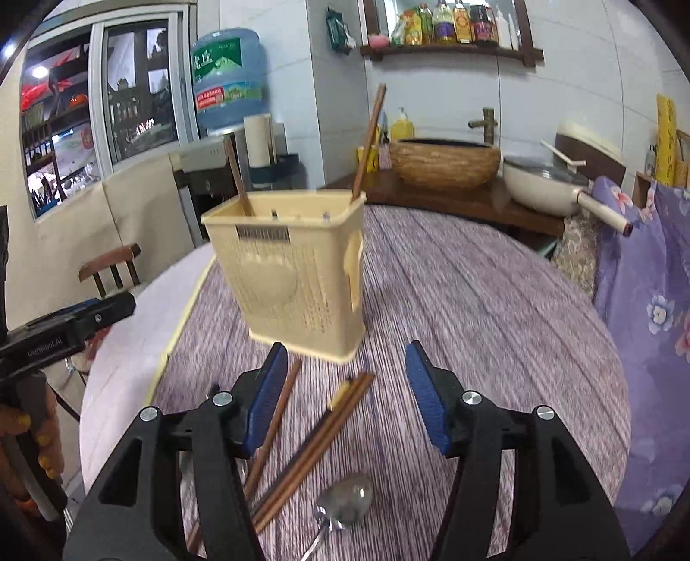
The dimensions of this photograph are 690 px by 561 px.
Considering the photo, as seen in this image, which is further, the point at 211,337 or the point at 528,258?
the point at 528,258

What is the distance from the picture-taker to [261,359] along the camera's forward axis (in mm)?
271

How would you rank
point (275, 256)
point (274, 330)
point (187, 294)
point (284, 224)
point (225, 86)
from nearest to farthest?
1. point (284, 224)
2. point (275, 256)
3. point (274, 330)
4. point (187, 294)
5. point (225, 86)

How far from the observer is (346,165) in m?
0.99

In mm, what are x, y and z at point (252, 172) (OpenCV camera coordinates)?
(-294, -337, 756)

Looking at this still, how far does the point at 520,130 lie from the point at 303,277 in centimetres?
108.5

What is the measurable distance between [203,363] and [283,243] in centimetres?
18.7

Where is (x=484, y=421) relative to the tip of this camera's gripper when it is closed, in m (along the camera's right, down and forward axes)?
(0.039, 0.005, -0.068)

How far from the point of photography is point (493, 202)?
644mm

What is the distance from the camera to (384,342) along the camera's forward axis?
0.923 feet

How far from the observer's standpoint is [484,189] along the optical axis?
0.74 meters

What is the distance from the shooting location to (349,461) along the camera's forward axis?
0.17 m

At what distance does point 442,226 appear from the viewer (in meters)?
0.52

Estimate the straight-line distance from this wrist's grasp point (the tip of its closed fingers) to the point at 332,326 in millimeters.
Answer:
108

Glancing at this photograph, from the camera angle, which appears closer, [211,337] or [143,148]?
[211,337]

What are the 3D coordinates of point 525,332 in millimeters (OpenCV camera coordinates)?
(216, 65, 261)

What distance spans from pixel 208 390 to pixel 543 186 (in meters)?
0.78

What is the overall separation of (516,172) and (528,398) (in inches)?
23.77

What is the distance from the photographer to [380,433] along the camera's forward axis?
0.19 metres

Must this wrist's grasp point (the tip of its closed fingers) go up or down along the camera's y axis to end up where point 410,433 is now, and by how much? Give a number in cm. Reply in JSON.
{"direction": "down", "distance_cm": 9.3}

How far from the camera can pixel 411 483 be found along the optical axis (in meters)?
0.15

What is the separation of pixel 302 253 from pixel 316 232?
2.3cm

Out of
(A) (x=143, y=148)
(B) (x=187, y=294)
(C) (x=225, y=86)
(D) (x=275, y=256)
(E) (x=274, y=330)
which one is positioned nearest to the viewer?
(D) (x=275, y=256)

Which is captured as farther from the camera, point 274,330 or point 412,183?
point 412,183

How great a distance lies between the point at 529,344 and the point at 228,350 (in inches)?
13.88

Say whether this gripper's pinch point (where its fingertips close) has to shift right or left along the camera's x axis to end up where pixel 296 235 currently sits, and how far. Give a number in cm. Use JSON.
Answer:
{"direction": "left", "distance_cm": 3.7}

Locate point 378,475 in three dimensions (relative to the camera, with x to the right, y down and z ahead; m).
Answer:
(0.025, 0.151, 0.162)
